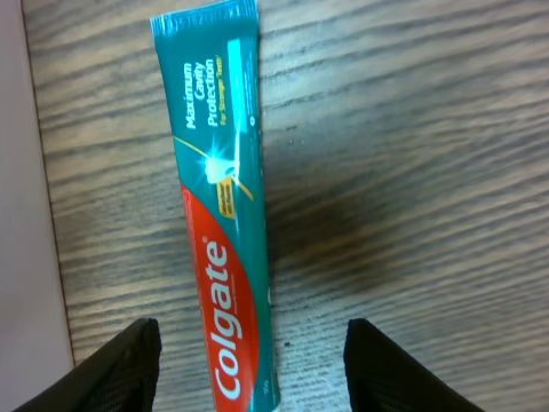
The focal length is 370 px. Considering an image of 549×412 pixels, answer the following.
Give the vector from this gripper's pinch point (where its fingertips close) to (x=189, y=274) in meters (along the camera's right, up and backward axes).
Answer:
(-0.022, 0.011, -0.033)

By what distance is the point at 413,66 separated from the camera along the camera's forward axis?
0.388 feet

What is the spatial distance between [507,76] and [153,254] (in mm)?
127

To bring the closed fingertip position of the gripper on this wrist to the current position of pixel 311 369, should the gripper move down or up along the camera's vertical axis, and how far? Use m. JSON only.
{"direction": "down", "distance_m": 0.023}

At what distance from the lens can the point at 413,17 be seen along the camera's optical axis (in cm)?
11.7

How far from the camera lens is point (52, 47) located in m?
0.120

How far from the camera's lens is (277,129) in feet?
0.399

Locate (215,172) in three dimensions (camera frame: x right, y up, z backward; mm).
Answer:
(-18, 10, -113)

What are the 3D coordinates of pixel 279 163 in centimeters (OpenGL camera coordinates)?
(0.1, 1.4, -12.3)

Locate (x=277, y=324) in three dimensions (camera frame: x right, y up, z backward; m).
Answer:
(0.001, -0.041, -0.129)

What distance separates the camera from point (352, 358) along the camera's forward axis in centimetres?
9.1

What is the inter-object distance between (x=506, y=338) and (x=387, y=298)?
0.133 ft

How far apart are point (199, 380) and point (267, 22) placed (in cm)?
12.5

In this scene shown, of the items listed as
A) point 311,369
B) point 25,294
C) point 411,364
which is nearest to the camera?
point 411,364

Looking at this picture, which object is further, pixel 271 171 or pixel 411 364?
pixel 271 171

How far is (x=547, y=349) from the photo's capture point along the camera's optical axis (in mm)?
128

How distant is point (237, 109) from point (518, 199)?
0.093 m

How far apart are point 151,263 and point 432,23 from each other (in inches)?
4.72

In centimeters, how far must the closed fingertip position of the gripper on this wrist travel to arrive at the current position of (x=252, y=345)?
2.5

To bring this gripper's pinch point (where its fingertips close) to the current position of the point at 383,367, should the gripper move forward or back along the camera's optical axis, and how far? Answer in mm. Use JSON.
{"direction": "back", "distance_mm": 24}

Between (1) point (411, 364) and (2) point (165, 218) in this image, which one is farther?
(2) point (165, 218)

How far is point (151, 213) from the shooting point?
0.126 meters

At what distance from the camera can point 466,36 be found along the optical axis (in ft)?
0.384

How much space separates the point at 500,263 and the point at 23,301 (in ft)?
0.500

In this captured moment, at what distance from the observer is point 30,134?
4.67 inches

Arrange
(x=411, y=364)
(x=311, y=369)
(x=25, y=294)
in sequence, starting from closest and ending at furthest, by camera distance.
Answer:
1. (x=411, y=364)
2. (x=25, y=294)
3. (x=311, y=369)
